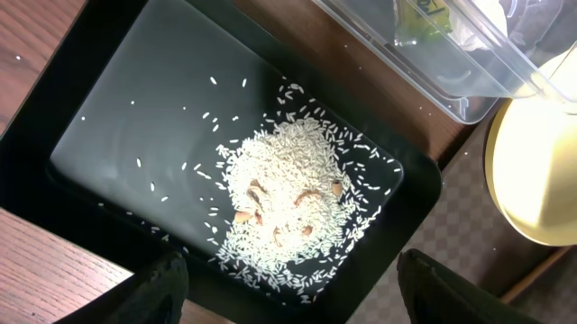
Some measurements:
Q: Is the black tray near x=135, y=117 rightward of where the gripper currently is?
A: No
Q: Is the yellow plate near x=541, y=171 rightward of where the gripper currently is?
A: Yes
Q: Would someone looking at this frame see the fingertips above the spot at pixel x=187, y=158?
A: No
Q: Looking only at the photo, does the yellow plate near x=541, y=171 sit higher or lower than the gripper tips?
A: Higher
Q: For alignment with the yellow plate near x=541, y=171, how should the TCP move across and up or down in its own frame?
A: Right: 24.5 centimetres, down: 6.0 centimetres
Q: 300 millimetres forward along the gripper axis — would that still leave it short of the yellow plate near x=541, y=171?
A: No
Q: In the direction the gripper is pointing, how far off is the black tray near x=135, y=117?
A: Approximately 13.9 centimetres
